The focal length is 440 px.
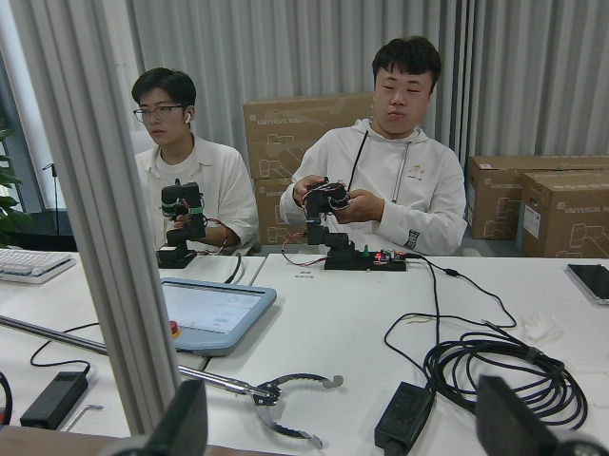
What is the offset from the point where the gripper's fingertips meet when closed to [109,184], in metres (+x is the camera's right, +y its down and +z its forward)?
(-0.181, -0.095, 0.222)

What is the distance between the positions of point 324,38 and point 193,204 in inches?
89.62

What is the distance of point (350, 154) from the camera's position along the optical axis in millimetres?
1445

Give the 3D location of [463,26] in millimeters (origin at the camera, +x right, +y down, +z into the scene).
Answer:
(1009, -1298, 2834)

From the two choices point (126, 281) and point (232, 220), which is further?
point (232, 220)

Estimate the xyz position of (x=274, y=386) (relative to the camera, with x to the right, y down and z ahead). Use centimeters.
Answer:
(-5.0, 24.6, 68.7)

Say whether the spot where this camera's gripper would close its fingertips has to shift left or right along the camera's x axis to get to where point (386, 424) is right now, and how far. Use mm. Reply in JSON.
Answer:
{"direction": "right", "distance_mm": 95}

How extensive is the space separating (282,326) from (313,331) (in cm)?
6.5

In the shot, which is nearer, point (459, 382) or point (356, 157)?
point (459, 382)

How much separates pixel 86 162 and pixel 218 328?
50.7 centimetres

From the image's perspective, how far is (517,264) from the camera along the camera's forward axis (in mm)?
1048

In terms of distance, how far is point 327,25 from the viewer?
2.963 metres

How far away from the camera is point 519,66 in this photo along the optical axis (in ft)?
9.507

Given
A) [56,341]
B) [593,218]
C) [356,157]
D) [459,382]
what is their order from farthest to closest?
[593,218], [356,157], [56,341], [459,382]

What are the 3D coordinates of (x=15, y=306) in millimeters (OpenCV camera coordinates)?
(-662, 179, 1004)

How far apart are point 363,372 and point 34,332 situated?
589 millimetres

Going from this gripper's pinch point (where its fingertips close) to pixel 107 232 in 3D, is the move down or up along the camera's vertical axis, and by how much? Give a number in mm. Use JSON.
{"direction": "up", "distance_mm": 54}

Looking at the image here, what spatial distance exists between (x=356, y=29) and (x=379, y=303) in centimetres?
251.9

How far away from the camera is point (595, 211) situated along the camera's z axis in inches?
92.30

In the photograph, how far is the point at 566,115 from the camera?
2965 millimetres

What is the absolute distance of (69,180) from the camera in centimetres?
38.1

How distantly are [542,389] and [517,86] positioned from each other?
9.115 ft

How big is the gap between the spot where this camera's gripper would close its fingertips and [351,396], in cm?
56.5

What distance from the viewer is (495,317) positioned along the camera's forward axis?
0.856m

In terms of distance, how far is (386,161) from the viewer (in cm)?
140.5

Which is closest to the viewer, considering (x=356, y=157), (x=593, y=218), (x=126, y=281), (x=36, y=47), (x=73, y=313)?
(x=36, y=47)

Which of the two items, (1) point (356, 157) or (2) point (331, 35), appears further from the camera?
(2) point (331, 35)
